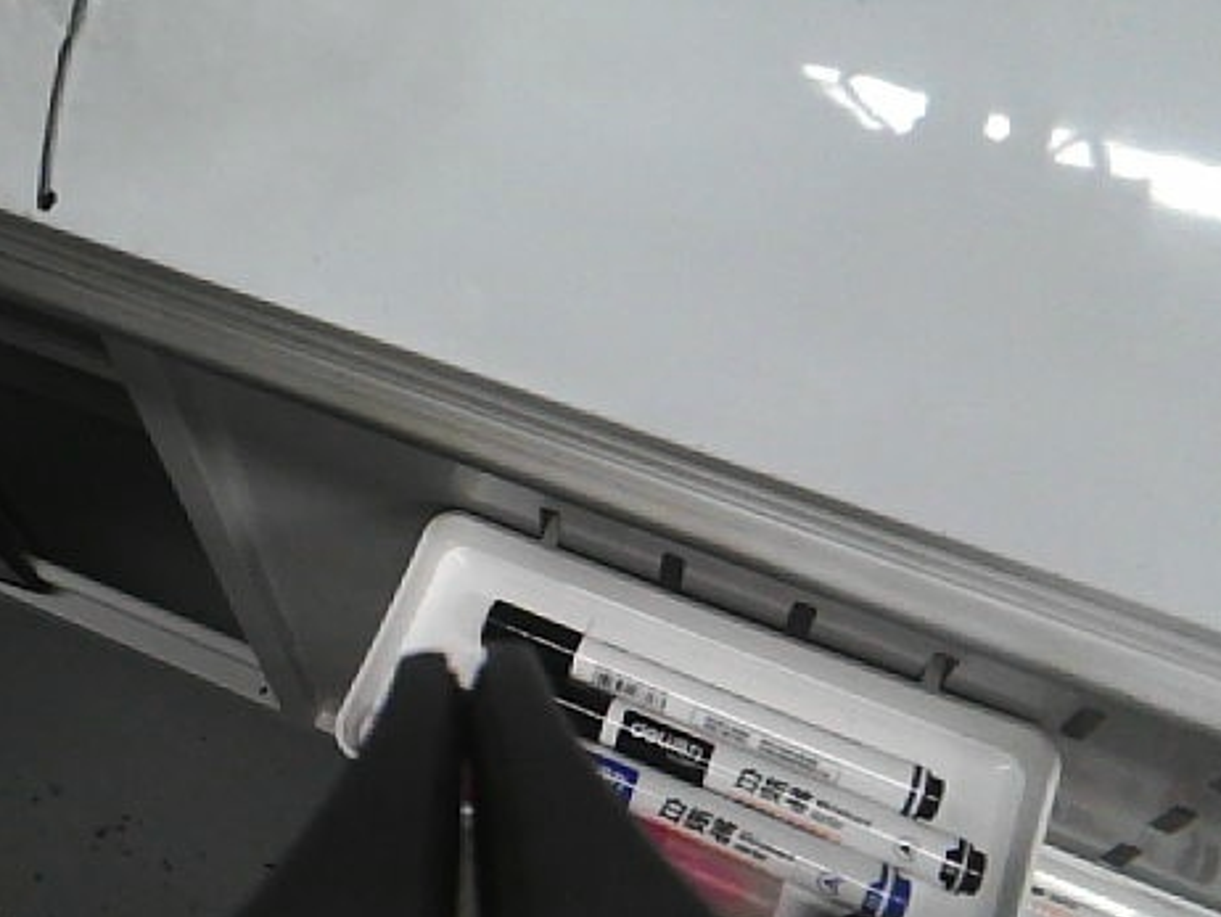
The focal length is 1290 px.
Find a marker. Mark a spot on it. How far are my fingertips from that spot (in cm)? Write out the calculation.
Where the fingertips would meet: pixel (477, 743), depth ≈ 11.7 cm
Marker: pixel (825, 757), depth ≈ 38.2 cm
Ahead = object depth − fingertip depth = 38.2 − 11.7 = 26.5 cm
Right of the fingertips ≈ 10.4 cm
Down from the fingertips ≈ 7.5 cm
Total distance = √(ahead² + right² + down²) = √(26.5² + 10.4² + 7.5²) = 29.4 cm
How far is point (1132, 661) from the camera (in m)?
0.243
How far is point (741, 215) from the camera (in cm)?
24.8
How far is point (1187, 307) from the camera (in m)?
0.226
